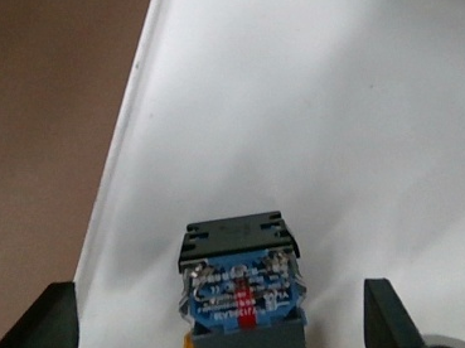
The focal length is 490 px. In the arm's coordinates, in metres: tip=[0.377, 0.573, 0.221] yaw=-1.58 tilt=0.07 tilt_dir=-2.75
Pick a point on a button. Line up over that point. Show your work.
Button: at (238, 296)
Spot straight below the gripper: (220, 287)
Offset right in the image ≈ 0.006 m
Offset up in the image ≈ 0.004 m
Image right, in the arm's axes = (cos(yaw), sin(yaw)) = (cos(-1.58), sin(-1.58)) = (-0.009, -1.000)
Image up, in the arm's axes = (-sin(yaw), cos(yaw)) = (1.000, -0.009)
Move = offset right × image right + offset up × image up = 0.006 × (-0.009, -1.000) + 0.004 × (1.000, -0.009) = (0.004, -0.006) m
Goal = tip + move = (0.377, 0.573) + (0.004, -0.006) = (0.381, 0.567) m
Distance to move = √(0.004² + (-0.006)²) = 0.007 m
Lined up before moving (within 0.02 m)? 0.007 < 0.02, so yes
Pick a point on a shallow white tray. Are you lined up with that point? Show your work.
Shallow white tray: at (388, 58)
Spot straight below the gripper: (220, 287)
Offset right in the image ≈ 0.061 m
Offset up in the image ≈ 0.075 m
Image right, in the arm's axes = (cos(yaw), sin(yaw)) = (cos(-1.58), sin(-1.58)) = (-0.009, -1.000)
Image up, in the arm's axes = (-sin(yaw), cos(yaw)) = (1.000, -0.009)
Move = offset right × image right + offset up × image up = 0.061 × (-0.009, -1.000) + 0.075 × (1.000, -0.009) = (0.074, -0.062) m
Goal = tip + move = (0.377, 0.573) + (0.074, -0.062) = (0.451, 0.511) m
Distance to move = √(0.074² + (-0.062)²) = 0.097 m
Lined up (within 0.02 m)? 0.097 ≥ 0.02, so no
